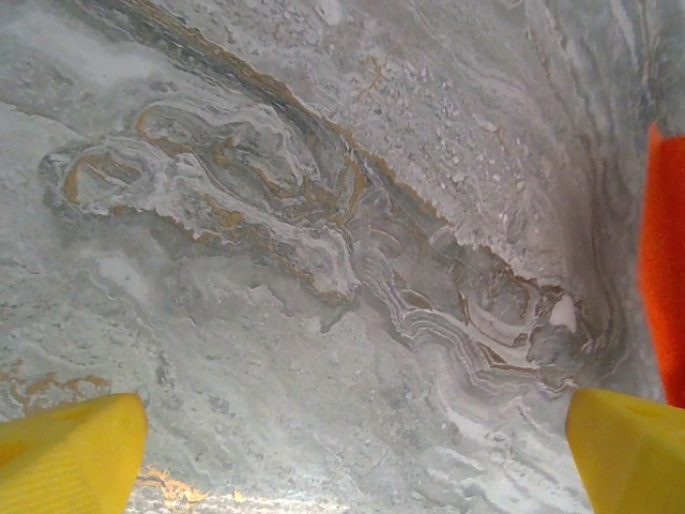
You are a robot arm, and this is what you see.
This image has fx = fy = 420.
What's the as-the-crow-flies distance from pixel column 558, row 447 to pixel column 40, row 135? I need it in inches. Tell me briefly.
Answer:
Pixel column 558, row 447 and pixel column 40, row 135 sit about 10.1 inches from each other.
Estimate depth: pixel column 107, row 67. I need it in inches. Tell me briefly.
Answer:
Along the camera's viewing axis, pixel column 107, row 67 is 4.8 inches out.
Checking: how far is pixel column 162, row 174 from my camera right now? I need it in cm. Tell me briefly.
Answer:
The depth of pixel column 162, row 174 is 12.8 centimetres.
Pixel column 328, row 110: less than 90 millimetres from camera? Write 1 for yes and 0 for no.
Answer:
0
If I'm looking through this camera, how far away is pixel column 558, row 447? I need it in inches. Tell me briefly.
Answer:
The distance from the camera to pixel column 558, row 447 is 8.5 inches.
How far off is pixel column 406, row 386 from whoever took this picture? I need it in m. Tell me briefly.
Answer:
The distance between the lens and pixel column 406, row 386 is 0.171 metres.
